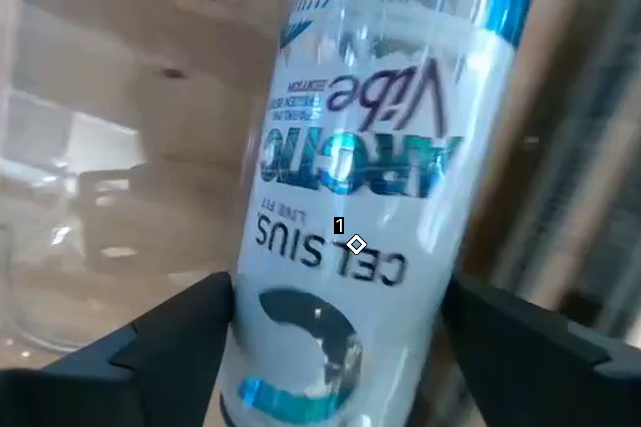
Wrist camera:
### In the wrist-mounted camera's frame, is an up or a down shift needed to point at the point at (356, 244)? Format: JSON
{"estimate": "up"}

